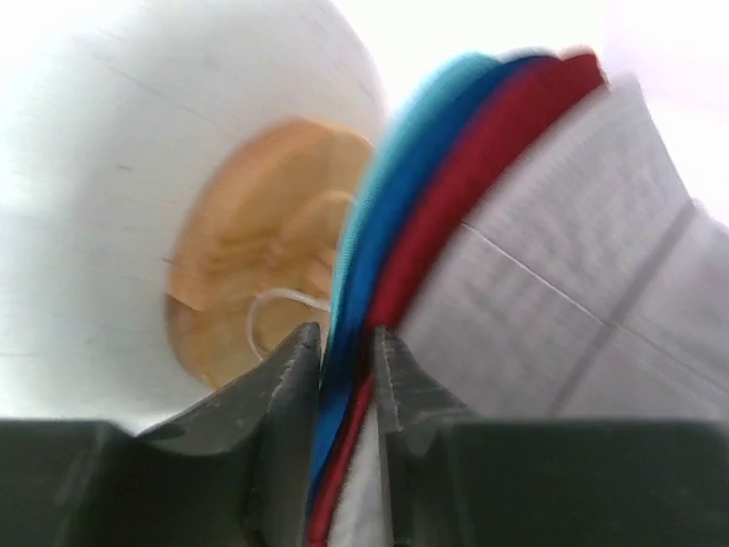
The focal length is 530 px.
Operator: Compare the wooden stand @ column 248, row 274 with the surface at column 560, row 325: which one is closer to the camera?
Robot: The surface at column 560, row 325.
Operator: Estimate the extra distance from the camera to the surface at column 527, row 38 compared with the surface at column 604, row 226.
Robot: Approximately 338 millimeters.
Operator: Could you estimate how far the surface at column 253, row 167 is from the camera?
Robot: Approximately 230 millimeters.
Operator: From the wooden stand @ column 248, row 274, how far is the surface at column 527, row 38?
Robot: Approximately 389 millimeters.
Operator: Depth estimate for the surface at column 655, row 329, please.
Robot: Approximately 145 millimeters.
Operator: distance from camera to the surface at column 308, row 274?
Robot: Approximately 275 millimeters.
